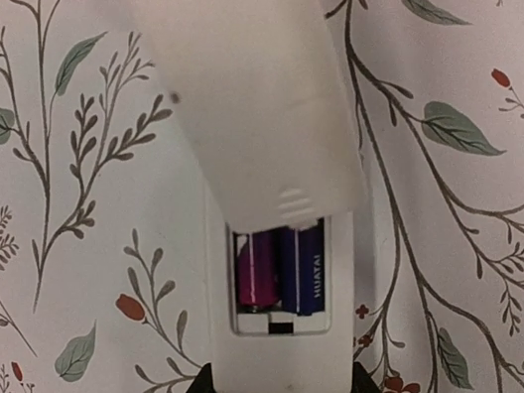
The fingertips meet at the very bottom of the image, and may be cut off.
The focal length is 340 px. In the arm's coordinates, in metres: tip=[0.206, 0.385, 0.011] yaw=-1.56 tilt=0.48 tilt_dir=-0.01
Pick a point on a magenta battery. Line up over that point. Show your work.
Magenta battery: at (254, 268)
Spot straight below the gripper: (283, 379)
Offset right in the image: about -0.006 m
Offset up in the image: about 0.037 m
Image right, in the arm's axes = (cos(yaw), sin(yaw)) = (cos(-1.56), sin(-1.56)) = (0.011, -1.000)
Image up, in the arm's axes = (-sin(yaw), cos(yaw)) = (1.000, 0.011)
Move = offset right * image right + offset up * image up = -0.006 * (0.011, -1.000) + 0.037 * (1.000, 0.011) = (0.037, 0.006) m
Goal = tip + move = (0.206, 0.385) + (0.037, 0.006) = (0.243, 0.391) m
Distance to move = sqrt(0.037^2 + 0.006^2) = 0.037 m
Lined up before moving (within 0.02 m)? 0.037 >= 0.02, so no
